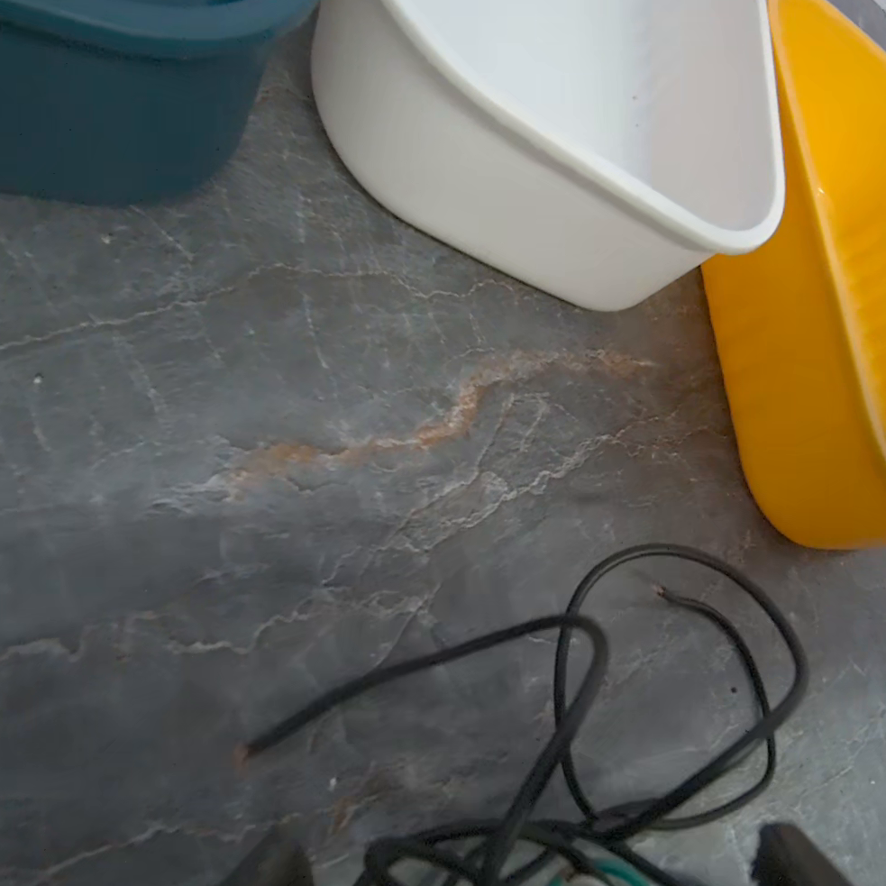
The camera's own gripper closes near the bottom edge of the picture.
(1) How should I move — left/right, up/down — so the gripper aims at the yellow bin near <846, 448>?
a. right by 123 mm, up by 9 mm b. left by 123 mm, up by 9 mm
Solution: a.
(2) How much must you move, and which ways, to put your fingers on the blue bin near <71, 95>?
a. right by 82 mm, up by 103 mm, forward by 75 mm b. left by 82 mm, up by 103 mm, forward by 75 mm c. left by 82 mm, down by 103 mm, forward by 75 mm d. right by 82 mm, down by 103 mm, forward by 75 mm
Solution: b.
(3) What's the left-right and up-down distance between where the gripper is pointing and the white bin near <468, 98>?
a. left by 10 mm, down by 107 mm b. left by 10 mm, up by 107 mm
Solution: b.
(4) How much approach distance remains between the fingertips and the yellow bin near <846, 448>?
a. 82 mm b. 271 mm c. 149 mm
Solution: c.
